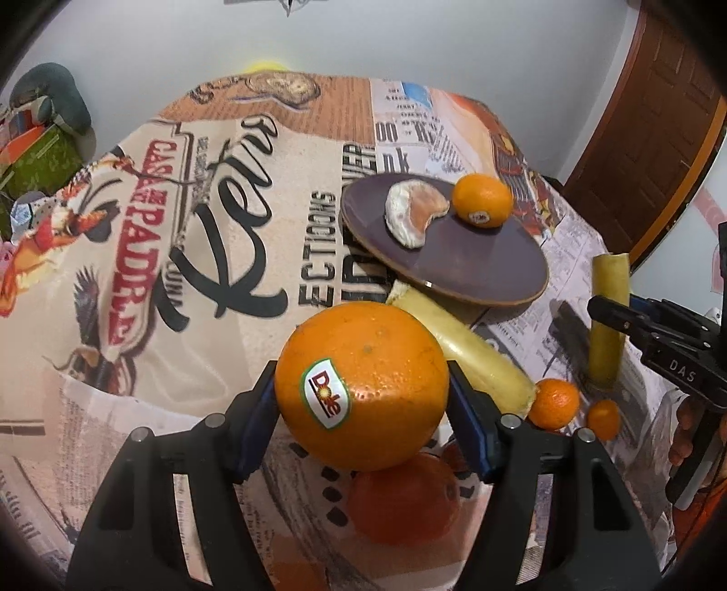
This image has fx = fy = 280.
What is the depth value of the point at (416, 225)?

~21.2 cm

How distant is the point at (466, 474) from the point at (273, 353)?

~12.8 cm

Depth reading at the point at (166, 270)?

~14.8 cm

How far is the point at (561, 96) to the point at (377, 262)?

~194.0 cm

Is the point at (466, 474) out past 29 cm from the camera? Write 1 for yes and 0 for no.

0

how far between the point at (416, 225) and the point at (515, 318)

~10.8 cm

